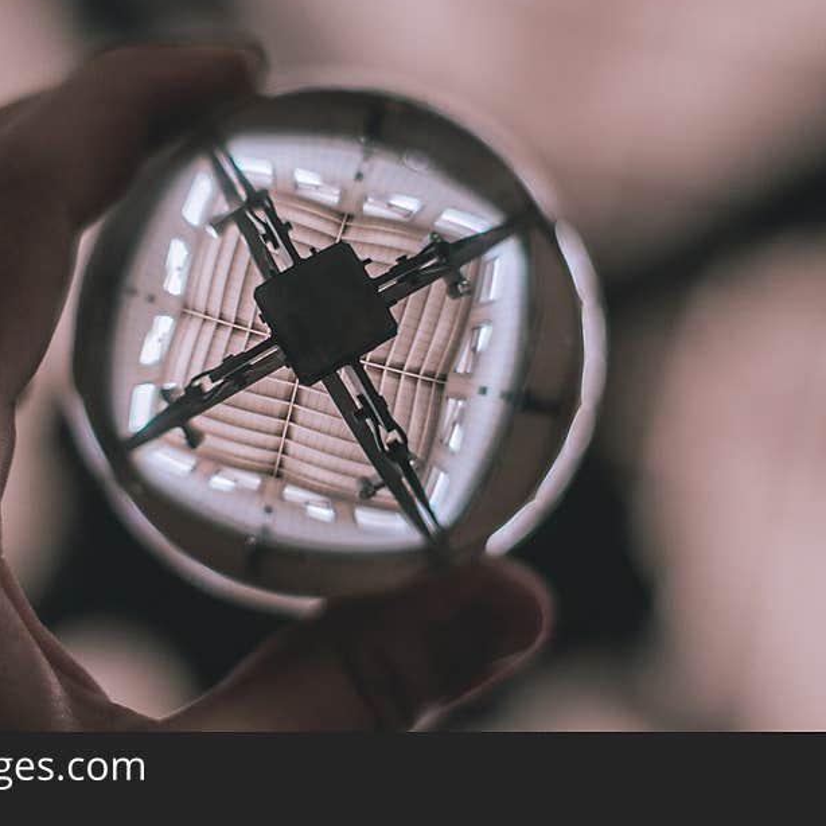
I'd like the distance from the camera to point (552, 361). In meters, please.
0.196
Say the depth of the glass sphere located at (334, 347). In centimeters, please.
17.6
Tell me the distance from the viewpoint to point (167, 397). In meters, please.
0.187
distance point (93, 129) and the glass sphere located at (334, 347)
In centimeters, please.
6.4
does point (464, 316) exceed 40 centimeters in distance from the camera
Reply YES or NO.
NO
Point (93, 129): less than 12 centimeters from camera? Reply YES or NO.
NO
